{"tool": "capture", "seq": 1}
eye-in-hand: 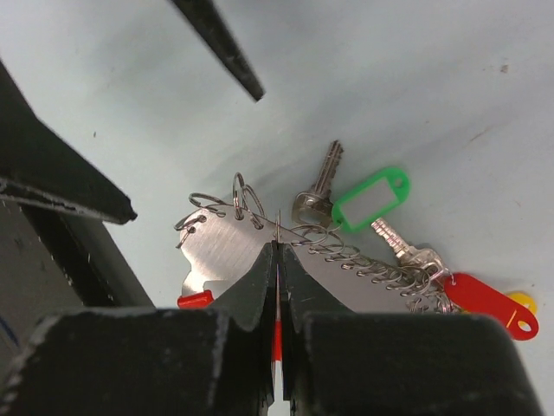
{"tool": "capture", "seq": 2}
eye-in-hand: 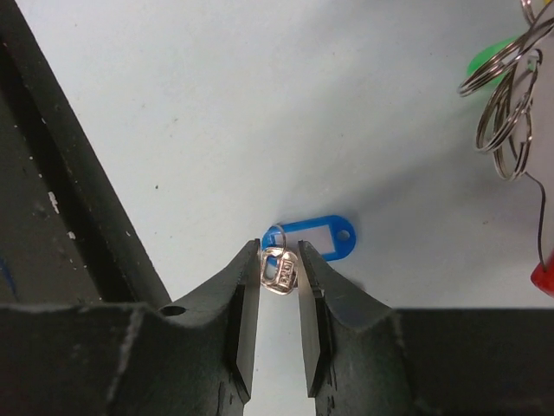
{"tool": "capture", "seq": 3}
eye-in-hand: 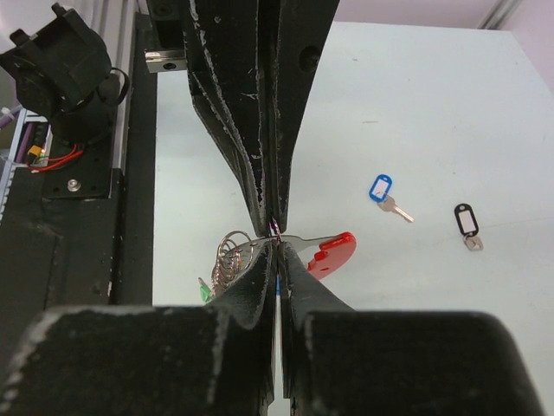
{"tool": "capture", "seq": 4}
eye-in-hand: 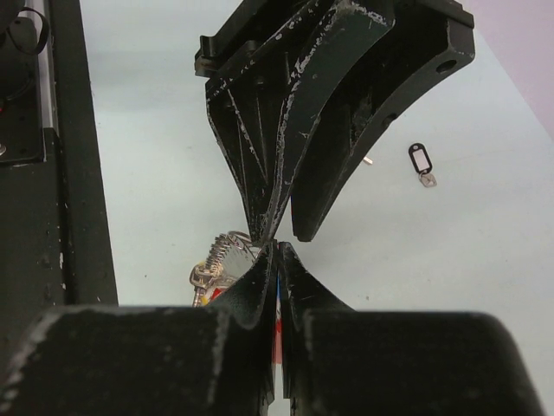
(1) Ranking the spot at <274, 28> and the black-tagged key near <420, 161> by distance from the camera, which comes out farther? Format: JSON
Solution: {"value": "black-tagged key near <420, 161>"}
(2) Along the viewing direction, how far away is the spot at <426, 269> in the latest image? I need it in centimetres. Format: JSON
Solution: {"value_cm": 40.9}
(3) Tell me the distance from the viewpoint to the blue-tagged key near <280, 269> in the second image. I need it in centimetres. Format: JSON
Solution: {"value_cm": 17.3}
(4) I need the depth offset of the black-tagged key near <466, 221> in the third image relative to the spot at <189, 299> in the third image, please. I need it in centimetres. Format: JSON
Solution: {"value_cm": 8.9}
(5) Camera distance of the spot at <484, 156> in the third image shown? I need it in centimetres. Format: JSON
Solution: {"value_cm": 52.2}
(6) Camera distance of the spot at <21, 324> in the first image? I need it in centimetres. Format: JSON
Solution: {"value_cm": 23.2}
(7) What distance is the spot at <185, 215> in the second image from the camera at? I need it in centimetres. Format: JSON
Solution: {"value_cm": 19.2}
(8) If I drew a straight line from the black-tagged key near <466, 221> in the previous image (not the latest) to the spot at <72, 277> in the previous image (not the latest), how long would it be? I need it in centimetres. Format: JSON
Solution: {"value_cm": 48.0}
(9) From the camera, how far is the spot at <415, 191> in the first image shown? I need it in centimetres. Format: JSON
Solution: {"value_cm": 19.5}
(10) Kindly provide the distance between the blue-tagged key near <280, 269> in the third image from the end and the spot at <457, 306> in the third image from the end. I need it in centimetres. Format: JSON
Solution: {"value_cm": 8.5}
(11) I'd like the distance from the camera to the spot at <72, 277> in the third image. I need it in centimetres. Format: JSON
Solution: {"value_cm": 35.0}
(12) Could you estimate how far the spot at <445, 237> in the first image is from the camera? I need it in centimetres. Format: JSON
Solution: {"value_cm": 19.9}
